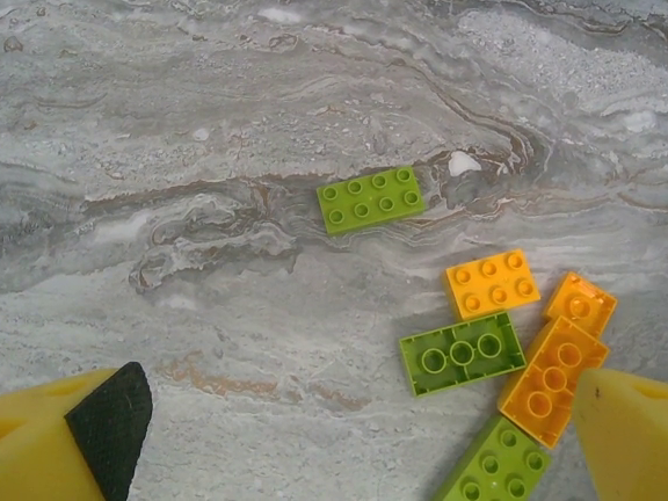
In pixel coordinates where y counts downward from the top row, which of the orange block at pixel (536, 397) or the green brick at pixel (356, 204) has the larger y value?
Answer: The orange block
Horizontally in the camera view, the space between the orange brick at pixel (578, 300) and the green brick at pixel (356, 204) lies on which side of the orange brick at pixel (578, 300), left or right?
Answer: Left
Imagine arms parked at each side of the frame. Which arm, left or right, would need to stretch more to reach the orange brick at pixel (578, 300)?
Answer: Left
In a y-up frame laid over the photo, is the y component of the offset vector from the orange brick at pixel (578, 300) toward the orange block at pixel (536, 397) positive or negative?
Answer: Negative
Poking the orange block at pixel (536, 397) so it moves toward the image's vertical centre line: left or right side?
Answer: Right
